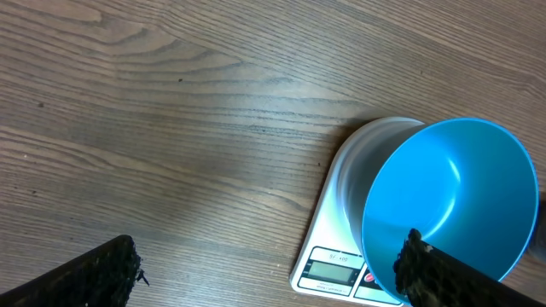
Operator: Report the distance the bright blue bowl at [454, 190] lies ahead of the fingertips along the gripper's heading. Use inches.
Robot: 6.9 inches or so.
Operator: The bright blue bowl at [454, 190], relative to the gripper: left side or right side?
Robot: I'm going with right.
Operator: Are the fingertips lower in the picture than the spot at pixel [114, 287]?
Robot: No.
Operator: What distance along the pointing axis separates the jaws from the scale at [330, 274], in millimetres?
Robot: 149 millimetres in the pointing direction.
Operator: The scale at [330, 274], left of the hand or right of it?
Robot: My answer: right.
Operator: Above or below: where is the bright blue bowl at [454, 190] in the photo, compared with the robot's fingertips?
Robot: The bright blue bowl at [454, 190] appears above the robot's fingertips in the photo.
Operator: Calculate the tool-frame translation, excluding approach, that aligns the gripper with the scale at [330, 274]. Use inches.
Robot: The sideways and vertical offset from the gripper's axis to the scale at [330, 274] is 2.5 inches right and 7.3 inches down.
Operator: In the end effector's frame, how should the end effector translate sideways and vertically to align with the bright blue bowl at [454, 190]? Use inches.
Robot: Move the gripper 7.6 inches right and 3.6 inches down.
